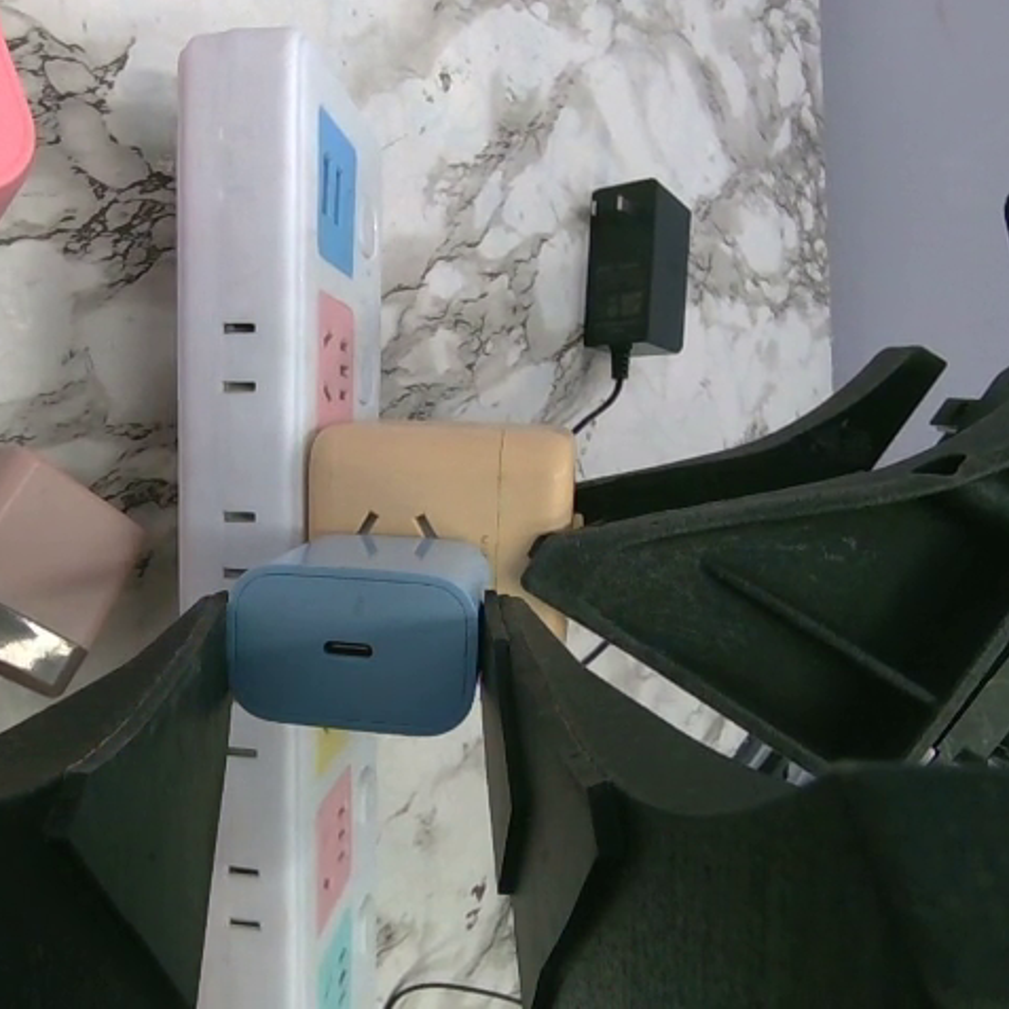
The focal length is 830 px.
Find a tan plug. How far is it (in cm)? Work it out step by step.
Pixel: (487, 485)
Endpoints: (309, 523), (550, 531)
Apparent size = √((550 - 309)² + (531 - 523)²) = 241 px
True size ≈ 5.3 cm
Depth = focal length × true size / apparent size = 830 × 5.3 / 241 = 18.3 cm
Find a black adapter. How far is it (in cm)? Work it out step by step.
Pixel: (641, 225)
Endpoints: (632, 352), (643, 179)
Apparent size = √((643 - 632)² + (352 - 179)²) = 173 px
True size ≈ 7.7 cm
Depth = focal length × true size / apparent size = 830 × 7.7 / 173 = 36.9 cm
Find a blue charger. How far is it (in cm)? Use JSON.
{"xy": [350, 633], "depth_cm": 13.7}
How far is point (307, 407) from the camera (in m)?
0.185
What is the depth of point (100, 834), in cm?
7.6
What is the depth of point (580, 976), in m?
0.075
